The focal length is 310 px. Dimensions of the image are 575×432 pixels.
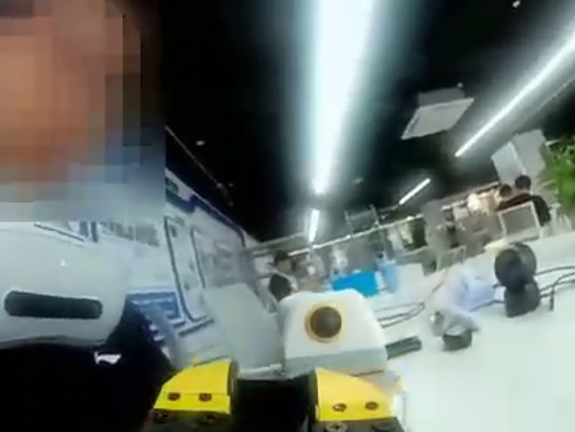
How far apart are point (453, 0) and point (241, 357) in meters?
2.883

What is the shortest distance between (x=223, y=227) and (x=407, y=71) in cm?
347.1

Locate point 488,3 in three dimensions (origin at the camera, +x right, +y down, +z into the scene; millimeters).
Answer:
(1772, -1864, 1839)

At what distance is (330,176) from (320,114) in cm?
190.9

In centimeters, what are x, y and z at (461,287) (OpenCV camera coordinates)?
(42.3, 17.4, 66.1)

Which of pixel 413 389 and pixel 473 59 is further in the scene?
pixel 473 59

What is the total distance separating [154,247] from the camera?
2.470 m

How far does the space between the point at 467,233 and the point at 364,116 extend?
8.161 feet

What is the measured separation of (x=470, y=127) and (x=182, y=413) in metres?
5.215

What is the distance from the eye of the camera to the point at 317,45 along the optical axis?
225.8 cm

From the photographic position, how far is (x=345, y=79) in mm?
2525

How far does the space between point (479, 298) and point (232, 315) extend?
976 millimetres

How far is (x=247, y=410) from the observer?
0.090m

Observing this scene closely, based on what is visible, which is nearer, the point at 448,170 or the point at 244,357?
the point at 244,357

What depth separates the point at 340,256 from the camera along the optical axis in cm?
554.5

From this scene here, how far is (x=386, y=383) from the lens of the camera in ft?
0.612

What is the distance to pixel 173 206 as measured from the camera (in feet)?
10.439

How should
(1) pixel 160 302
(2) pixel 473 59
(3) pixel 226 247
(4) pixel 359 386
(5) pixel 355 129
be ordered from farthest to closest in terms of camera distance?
(3) pixel 226 247 > (5) pixel 355 129 > (2) pixel 473 59 > (1) pixel 160 302 > (4) pixel 359 386

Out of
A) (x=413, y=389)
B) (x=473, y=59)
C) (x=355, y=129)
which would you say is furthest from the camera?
(x=355, y=129)

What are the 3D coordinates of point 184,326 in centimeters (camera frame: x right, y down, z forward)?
(-90.0, 96.2, 250.6)

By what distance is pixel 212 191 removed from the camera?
4452 mm

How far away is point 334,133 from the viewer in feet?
11.643

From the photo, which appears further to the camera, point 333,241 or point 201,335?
point 333,241
